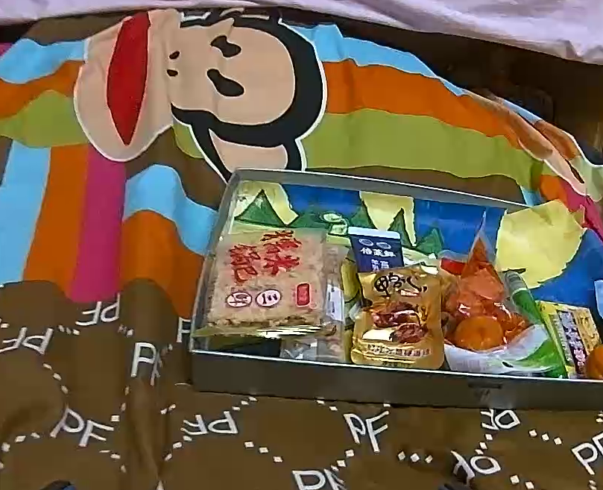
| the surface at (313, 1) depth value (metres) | 0.701 |
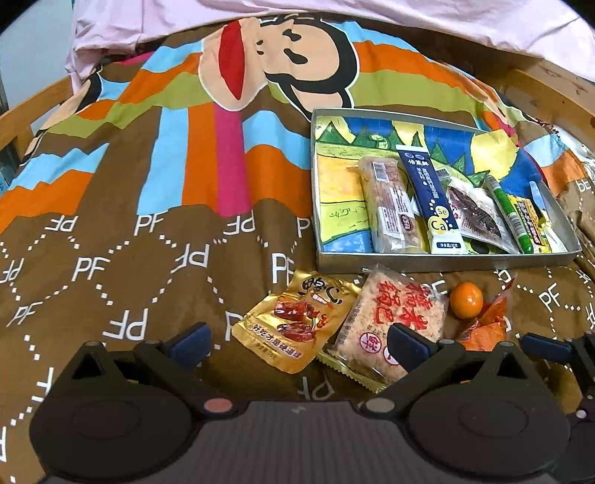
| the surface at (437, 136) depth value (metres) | 0.367 |
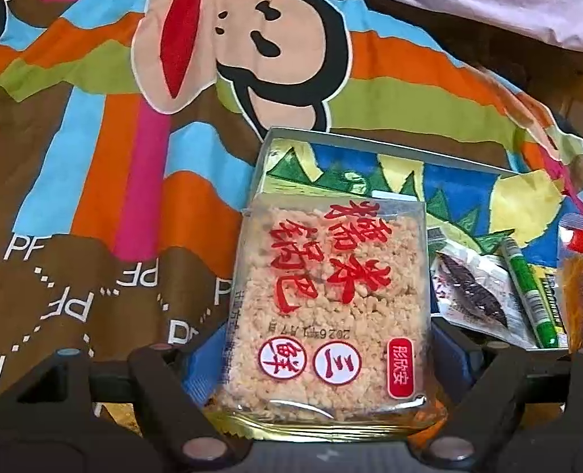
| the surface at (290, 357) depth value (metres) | 0.135 |
